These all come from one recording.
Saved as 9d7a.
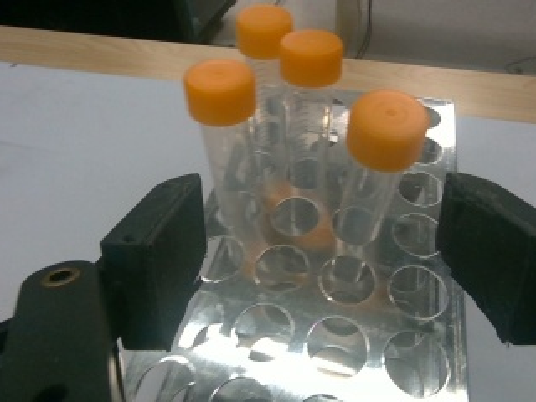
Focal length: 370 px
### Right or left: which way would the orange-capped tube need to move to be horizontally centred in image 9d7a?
left

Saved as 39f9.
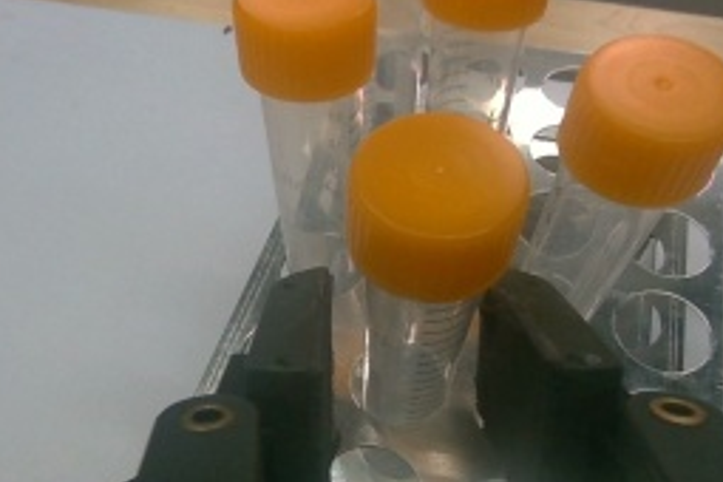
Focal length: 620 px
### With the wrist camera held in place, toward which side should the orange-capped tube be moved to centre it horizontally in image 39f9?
left

